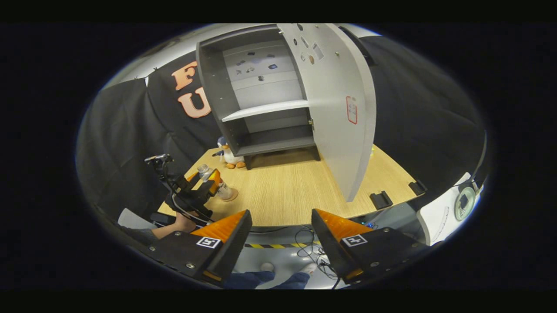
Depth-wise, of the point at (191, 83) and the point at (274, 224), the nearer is the point at (274, 224).
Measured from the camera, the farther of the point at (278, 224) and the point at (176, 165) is the point at (176, 165).
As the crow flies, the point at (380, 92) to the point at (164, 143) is one hundred forty centimetres.
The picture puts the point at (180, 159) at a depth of seventy-seven centimetres.
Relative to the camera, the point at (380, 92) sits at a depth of fifty-nine centimetres.
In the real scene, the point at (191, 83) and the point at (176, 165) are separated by sixty-one centimetres, point to point.
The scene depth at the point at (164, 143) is sixty-six centimetres.
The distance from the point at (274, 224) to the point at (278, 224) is one centimetre.
